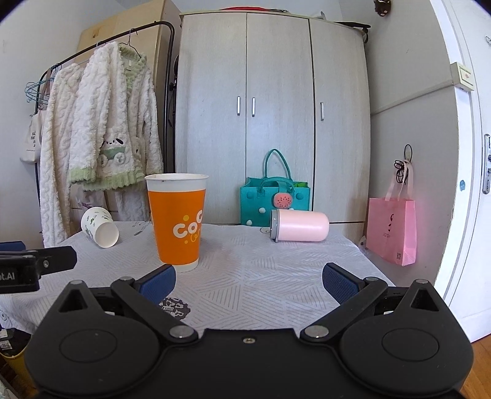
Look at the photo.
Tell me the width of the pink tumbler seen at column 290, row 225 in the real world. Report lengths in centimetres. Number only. 5.9
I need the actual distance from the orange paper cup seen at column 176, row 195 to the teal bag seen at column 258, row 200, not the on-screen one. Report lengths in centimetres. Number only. 68.5
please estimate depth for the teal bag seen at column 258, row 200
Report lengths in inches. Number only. 37.3
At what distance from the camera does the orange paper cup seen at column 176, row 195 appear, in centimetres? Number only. 27.8
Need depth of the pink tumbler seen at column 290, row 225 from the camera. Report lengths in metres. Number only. 0.425
